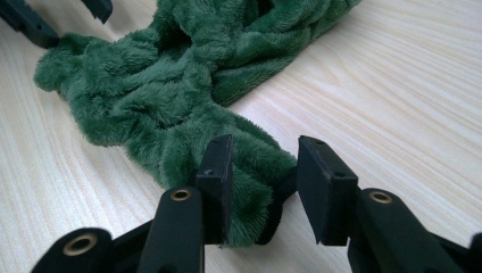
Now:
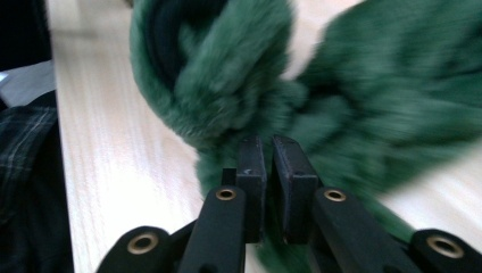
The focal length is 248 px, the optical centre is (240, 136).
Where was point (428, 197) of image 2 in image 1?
[257, 104]
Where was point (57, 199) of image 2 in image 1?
out of view
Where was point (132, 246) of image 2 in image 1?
on the gripper
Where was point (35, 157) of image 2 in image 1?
out of view
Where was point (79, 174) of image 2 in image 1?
out of view
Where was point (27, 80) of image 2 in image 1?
out of view
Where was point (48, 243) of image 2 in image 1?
out of view
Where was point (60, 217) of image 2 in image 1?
out of view
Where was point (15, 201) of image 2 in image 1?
out of view
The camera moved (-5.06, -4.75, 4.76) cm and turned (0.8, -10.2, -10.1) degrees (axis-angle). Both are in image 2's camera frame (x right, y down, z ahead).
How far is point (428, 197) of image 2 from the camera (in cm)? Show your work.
Same point in image 1: (257, 104)
Lens distortion: small
Corrected for the turn = (257, 104) rotated by (-0.8, 10.2, 10.1) degrees = (307, 114)
Disparity in x = 307 - 428 = -121 px
Pixels from centre = 307 - 240 = 67 px
Depth = (focal length · move right - pixels from centre · move ahead) / disparity = (248 · (-5.06) - 67 · 4.76) / (-121) = (-1254.88 - 318.92) / (-121) = -1573.8 / (-121) = 13.0 cm
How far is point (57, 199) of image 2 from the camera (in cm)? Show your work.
Same point in image 1: out of view, so can't triangulate
Depth ≈ 23.8 cm
